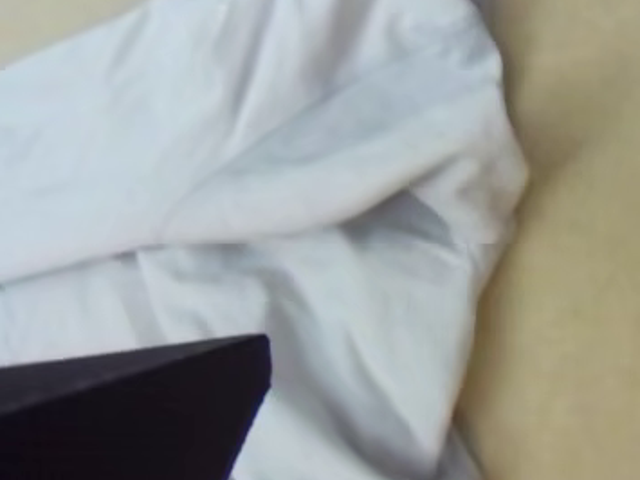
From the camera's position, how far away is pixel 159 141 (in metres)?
0.32

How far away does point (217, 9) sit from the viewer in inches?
12.45

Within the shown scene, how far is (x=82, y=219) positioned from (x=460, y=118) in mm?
224

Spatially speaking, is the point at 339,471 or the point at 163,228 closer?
the point at 339,471

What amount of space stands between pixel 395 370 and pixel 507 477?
68 millimetres

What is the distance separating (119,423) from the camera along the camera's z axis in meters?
0.07

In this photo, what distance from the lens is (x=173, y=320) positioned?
0.29m

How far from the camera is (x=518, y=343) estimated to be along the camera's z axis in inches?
9.85

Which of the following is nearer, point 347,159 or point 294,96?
point 347,159

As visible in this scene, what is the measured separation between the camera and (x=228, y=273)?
11.30 inches

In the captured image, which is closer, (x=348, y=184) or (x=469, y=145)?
(x=469, y=145)

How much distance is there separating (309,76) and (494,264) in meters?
0.12

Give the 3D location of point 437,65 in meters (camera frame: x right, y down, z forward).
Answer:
(0.051, -0.079, 0.268)

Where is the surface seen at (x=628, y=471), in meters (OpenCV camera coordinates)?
(0.123, 0.100, 0.223)

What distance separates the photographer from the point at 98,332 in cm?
32.8

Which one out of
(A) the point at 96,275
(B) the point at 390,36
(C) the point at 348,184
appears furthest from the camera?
(A) the point at 96,275

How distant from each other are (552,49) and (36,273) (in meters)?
0.32

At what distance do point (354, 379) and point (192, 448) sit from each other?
0.17 m

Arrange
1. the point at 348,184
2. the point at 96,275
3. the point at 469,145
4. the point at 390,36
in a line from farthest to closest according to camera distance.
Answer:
the point at 96,275 > the point at 390,36 > the point at 348,184 > the point at 469,145

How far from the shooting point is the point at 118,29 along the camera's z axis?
368mm

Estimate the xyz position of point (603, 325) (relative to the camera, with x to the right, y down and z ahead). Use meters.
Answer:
(0.117, 0.038, 0.239)

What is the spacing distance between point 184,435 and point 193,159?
22.9cm

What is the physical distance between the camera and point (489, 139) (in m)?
0.21
